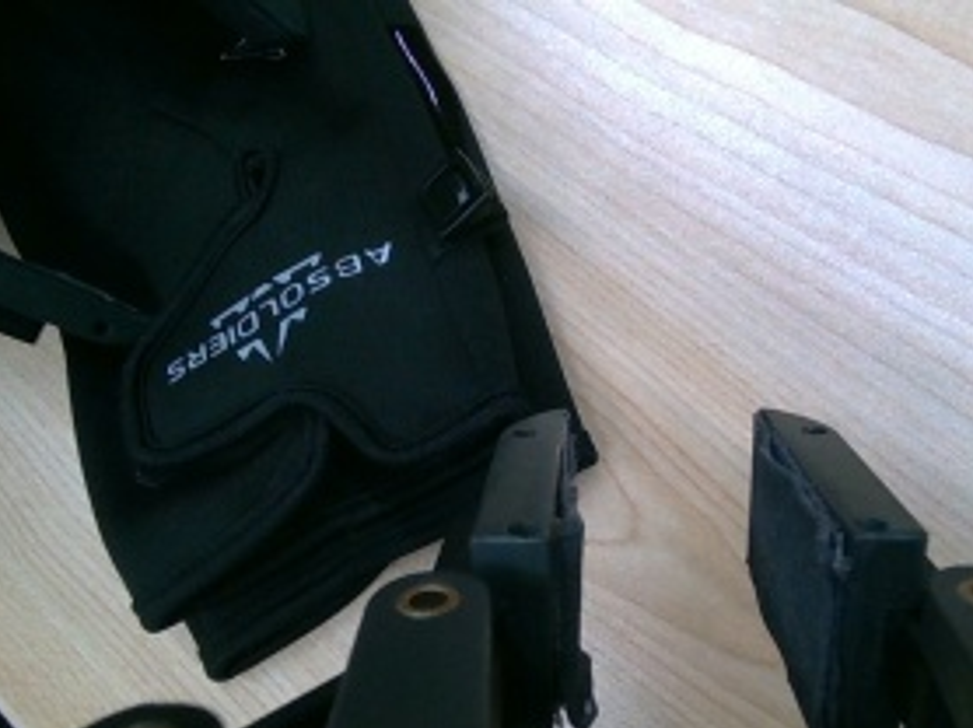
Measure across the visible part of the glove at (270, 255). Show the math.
Actual size ≈ 8.8 cm
Edges: (66, 336), (485, 170)
Size in the image = √((485 − 66)² + (336 − 170)²) = 451 px
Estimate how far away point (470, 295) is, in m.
0.149
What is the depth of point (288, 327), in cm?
14.6
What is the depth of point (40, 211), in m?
0.180
